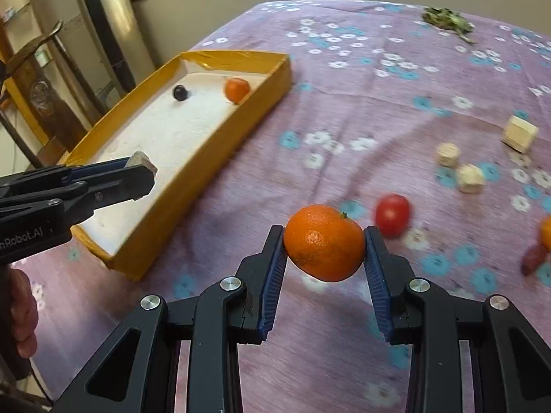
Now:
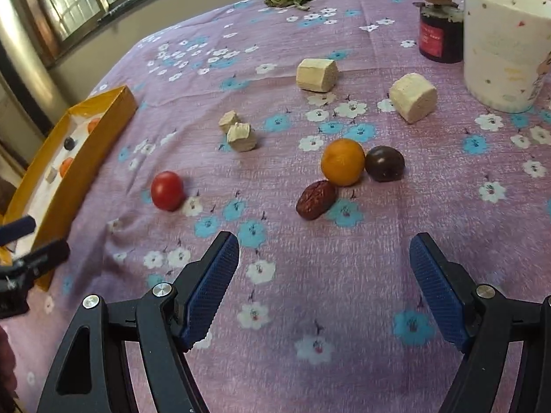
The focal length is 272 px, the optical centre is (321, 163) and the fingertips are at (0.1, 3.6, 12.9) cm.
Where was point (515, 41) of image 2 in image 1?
out of view
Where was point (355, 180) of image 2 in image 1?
out of view
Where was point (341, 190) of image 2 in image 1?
[547, 255]
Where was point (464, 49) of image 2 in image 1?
out of view
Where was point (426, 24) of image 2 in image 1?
out of view
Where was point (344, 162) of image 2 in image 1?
out of view
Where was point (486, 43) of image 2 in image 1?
out of view
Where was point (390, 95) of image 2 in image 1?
out of view
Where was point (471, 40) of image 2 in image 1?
out of view
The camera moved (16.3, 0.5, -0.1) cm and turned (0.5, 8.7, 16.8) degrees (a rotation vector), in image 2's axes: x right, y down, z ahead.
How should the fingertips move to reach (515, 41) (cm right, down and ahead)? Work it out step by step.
Same point in image 1: out of view, so can't triangulate
Depth by eye ≈ 15.1 cm
Right of the camera ≈ 14.7 cm
Down from the camera ≈ -9.2 cm
Offset = (right, down, depth) − fingertips = (14.7, -9.2, 15.1) − (0.1, 3.6, 12.9) = (14.6, -12.8, 2.2) cm
Would closing now pinch that exact spot? no
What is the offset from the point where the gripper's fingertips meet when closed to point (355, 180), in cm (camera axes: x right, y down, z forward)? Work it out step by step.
Same point in image 1: out of view, so can't triangulate
Depth by eye ≈ 17.9 cm
Right of the camera = (x − centre x) × depth / focal length = (355 − 321) × 17.9 / 272 = 2.2 cm
Down from the camera = (y − centre y) × depth / focal length = (180 − 163) × 17.9 / 272 = 1.1 cm
Offset = (right, down, depth) − fingertips = (2.2, 1.1, 17.9) − (0.1, 3.6, 12.9) = (2.1, -2.5, 5.0) cm
Would closing now pinch that exact spot? no
